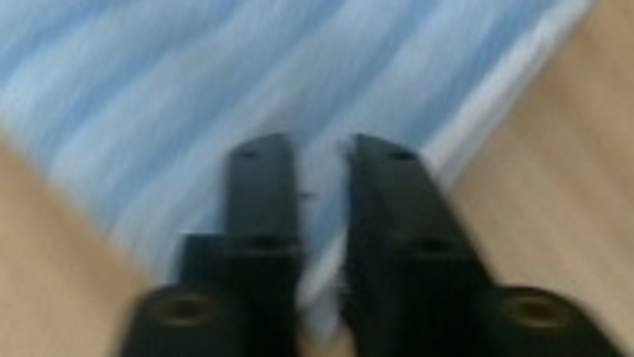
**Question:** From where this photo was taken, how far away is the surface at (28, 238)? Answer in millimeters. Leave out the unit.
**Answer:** 173

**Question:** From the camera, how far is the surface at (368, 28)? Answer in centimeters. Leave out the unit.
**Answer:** 17.9

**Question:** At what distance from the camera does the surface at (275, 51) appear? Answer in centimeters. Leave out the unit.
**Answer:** 17.6

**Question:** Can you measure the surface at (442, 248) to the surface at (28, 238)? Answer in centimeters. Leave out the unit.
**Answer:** 12.5

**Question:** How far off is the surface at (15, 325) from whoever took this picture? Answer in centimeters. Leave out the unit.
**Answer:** 16.8

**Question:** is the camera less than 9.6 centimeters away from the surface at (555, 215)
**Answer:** no

